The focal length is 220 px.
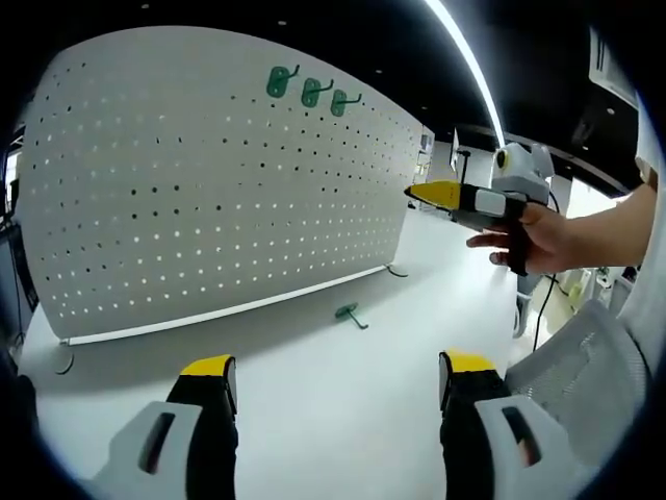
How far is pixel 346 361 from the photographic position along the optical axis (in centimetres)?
25.1

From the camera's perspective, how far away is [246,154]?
0.221 metres

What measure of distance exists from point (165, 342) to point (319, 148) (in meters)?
0.335

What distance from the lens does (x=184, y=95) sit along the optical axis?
140mm

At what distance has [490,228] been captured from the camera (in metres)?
0.215

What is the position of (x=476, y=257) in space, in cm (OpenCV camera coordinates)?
(60.2, 1.4, 80.8)

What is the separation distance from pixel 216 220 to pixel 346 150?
0.709 ft

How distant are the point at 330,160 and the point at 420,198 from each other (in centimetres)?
16.8

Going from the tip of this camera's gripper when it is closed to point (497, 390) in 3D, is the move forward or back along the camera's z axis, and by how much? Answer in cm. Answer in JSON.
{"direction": "back", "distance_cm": 6.7}

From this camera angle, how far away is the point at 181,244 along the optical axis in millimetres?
208

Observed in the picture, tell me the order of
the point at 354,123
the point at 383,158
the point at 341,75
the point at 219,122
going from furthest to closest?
the point at 383,158, the point at 354,123, the point at 341,75, the point at 219,122

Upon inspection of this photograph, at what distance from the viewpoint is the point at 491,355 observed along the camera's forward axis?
27.2cm

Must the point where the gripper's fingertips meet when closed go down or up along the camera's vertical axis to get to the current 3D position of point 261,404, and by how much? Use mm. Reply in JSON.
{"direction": "down", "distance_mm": 98}

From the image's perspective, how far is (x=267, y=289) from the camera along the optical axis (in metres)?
0.322

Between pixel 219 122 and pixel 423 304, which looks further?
pixel 423 304

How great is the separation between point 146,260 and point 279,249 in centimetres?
18.6

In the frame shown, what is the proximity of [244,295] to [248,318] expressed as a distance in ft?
0.111

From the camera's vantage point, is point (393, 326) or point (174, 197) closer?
point (174, 197)

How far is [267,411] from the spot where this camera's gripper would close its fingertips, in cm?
12.7

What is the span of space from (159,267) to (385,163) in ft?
1.338

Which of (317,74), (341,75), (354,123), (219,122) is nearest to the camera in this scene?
(219,122)

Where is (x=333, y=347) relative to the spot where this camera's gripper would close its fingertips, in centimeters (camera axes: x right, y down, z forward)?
(0.0, 7.1, 14.7)

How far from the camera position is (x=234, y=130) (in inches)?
7.83

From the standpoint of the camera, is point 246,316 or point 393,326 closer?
point 246,316

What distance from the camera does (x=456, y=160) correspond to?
190.5cm

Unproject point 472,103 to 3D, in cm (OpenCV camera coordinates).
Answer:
(248.4, -272.8, 269.5)

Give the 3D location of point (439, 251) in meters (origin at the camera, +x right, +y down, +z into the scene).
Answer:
(0.402, -0.012, 0.787)
